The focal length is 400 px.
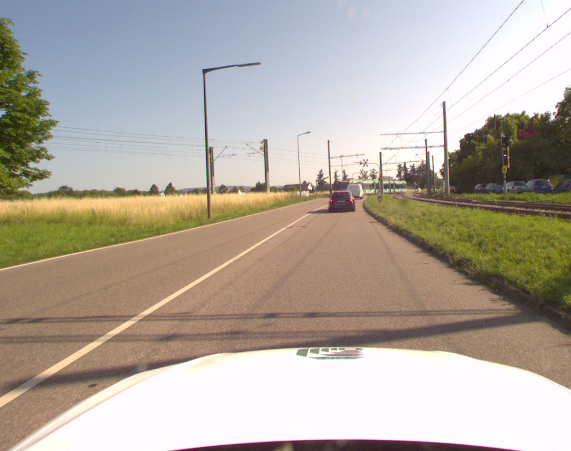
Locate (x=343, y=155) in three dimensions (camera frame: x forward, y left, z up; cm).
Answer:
(7445, -1120, 1308)

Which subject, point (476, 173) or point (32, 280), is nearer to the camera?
point (32, 280)

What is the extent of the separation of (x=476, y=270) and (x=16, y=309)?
6.95 metres

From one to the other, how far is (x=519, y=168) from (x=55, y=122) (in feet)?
149

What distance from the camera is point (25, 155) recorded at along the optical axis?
18.3 metres

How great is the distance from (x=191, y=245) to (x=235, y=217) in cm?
1311

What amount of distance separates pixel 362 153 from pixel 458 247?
66.4m

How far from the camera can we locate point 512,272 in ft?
19.2

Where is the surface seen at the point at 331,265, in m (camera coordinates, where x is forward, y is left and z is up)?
(8.22, -0.98, -0.78)

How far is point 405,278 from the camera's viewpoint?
22.4 feet

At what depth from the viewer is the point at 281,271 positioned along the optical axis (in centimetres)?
780

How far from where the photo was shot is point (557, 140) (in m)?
47.7

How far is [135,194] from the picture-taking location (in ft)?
108

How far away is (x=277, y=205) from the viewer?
3787 cm

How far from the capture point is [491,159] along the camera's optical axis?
166 ft

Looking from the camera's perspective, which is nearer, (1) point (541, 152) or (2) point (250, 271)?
(2) point (250, 271)

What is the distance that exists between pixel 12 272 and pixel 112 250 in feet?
8.89

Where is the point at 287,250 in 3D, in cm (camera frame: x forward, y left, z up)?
(1052, -11, -61)

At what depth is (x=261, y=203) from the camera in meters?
37.3

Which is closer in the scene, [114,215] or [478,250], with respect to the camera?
[478,250]

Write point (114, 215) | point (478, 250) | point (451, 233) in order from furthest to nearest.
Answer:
1. point (114, 215)
2. point (451, 233)
3. point (478, 250)

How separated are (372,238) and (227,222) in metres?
10.7

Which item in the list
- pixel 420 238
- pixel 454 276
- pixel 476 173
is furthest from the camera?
pixel 476 173
